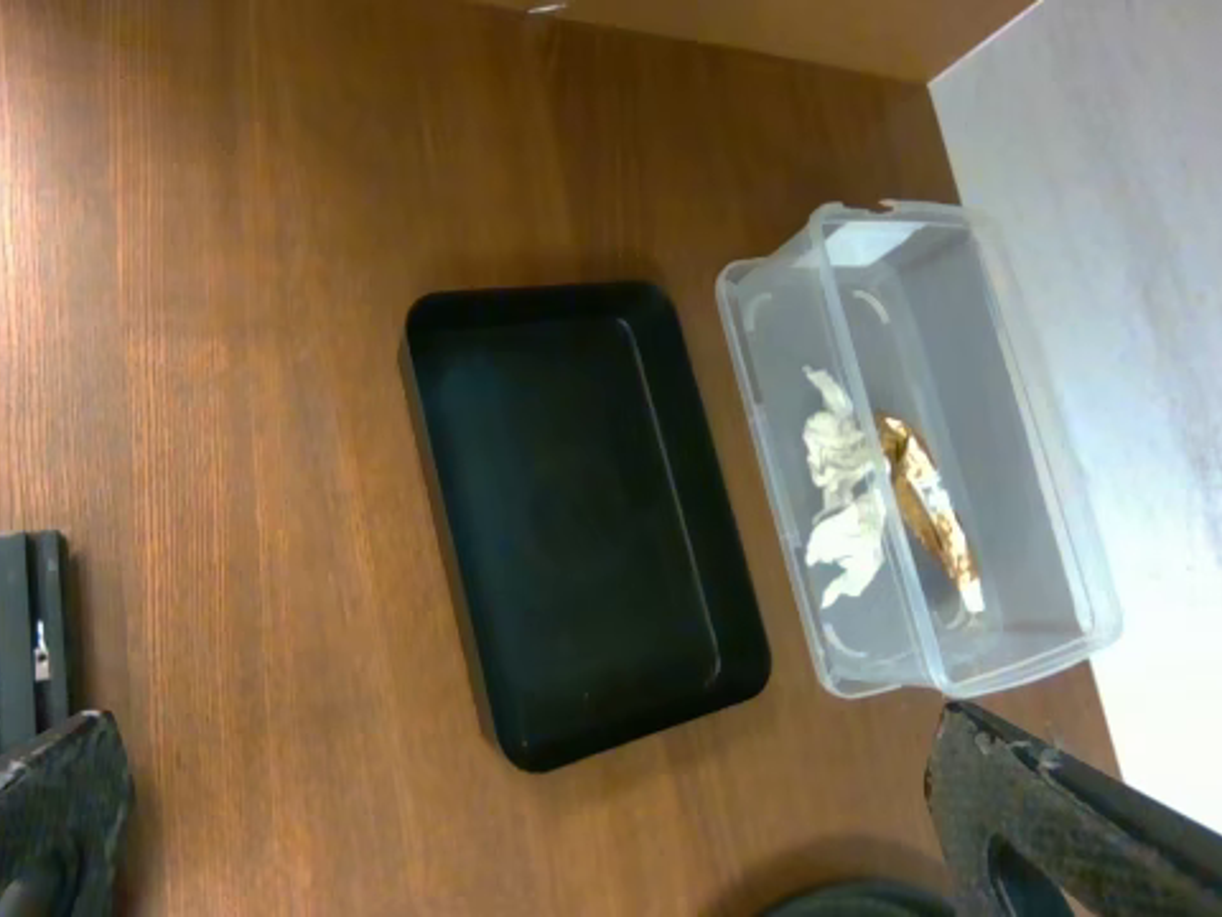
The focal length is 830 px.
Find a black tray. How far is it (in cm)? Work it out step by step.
Location: (594, 556)
Opposite edges: (522, 292), (640, 735)
Size in pixels = sqrt((640 - 522)^2 + (735 - 292)^2) = 458 px
Physical size: about 28.0 cm
Distance = focal length * physical size / size in pixels = 830 * 28.0 / 458 = 50.7 cm
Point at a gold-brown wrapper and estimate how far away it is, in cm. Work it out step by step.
Location: (933, 526)
Opposite edges: (889, 416), (966, 610)
Size in pixels = sqrt((966 - 889)^2 + (610 - 416)^2) = 209 px
Physical size: about 15.4 cm
Distance = focal length * physical size / size in pixels = 830 * 15.4 / 209 = 61.2 cm
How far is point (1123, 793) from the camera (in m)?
0.07
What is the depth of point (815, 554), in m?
0.57
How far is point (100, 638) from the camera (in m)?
0.39
